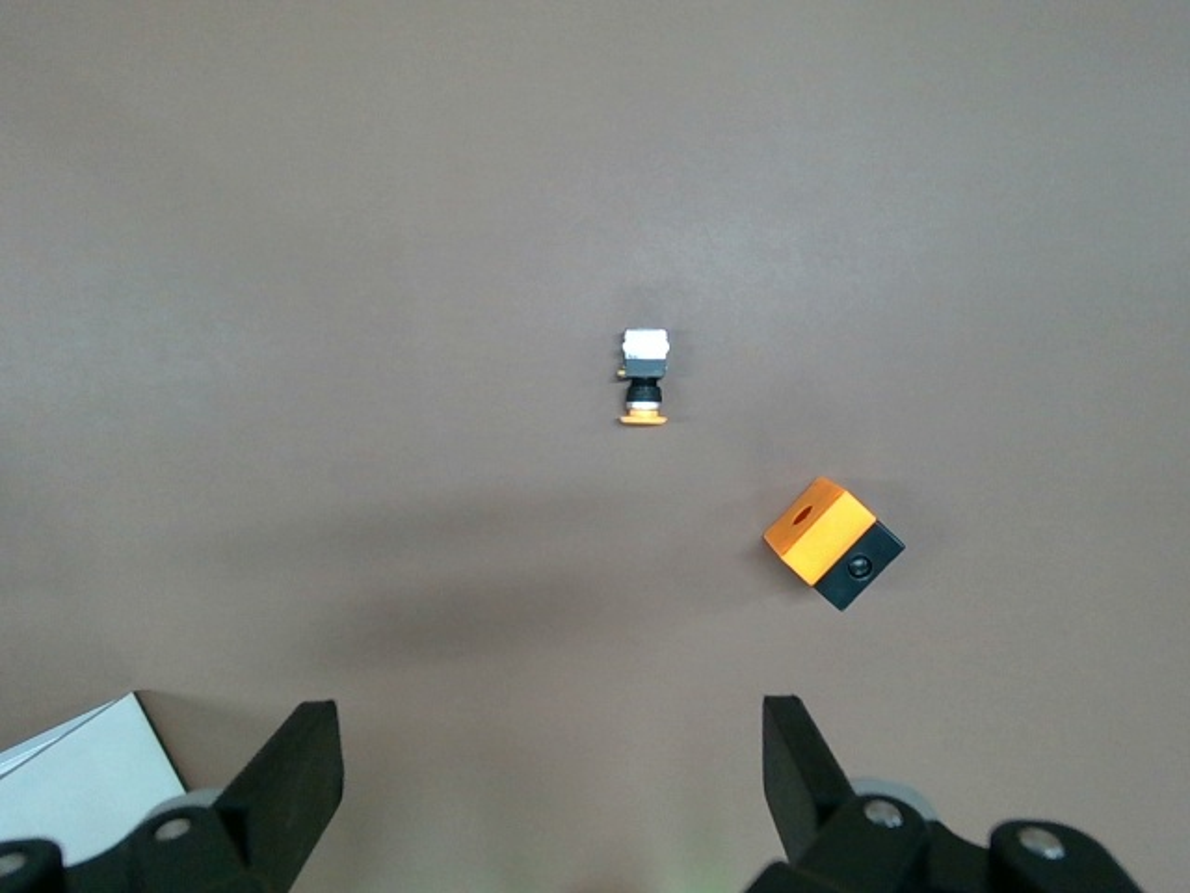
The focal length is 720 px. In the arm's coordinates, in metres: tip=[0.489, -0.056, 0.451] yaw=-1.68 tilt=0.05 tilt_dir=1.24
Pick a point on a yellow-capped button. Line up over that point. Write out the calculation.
Yellow-capped button: at (646, 378)
Spot straight below the gripper: (610, 463)
Gap right in the image ≈ 0.030 m
Gap up in the image ≈ 0.073 m
Image right, in the arm's axes = (cos(yaw), sin(yaw)) = (cos(-1.68), sin(-1.68)) = (-0.109, -0.994)
Image up, in the arm's axes = (-sin(yaw), cos(yaw)) = (0.994, -0.109)
Move = gap right * image right + gap up * image up = 0.030 * (-0.109, -0.994) + 0.073 * (0.994, -0.109) = (0.069, -0.038) m
Target = tip + move = (0.489, -0.056) + (0.069, -0.038) = (0.558, -0.094) m
Length of the move = sqrt(0.069^2 + (-0.038)^2) = 0.079 m
Lined up before the move (within 0.02 m)? 0.079 >= 0.02, so no
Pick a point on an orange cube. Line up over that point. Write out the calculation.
Orange cube: at (832, 544)
Spot straight below the gripper: (610, 463)
Gap right in the image ≈ 0.169 m
Gap up in the image ≈ -0.053 m
Image right, in the arm's axes = (cos(yaw), sin(yaw)) = (cos(-1.68), sin(-1.68)) = (-0.109, -0.994)
Image up, in the arm's axes = (-sin(yaw), cos(yaw)) = (0.994, -0.109)
Move = gap right * image right + gap up * image up = 0.169 * (-0.109, -0.994) + (-0.053) * (0.994, -0.109) = (-0.071, -0.162) m
Target = tip + move = (0.489, -0.056) + (-0.071, -0.162) = (0.418, -0.218) m
Length of the move = sqrt((-0.071)^2 + (-0.162)^2) = 0.177 m
Lined up before the move (within 0.02 m)? 0.177 >= 0.02, so no
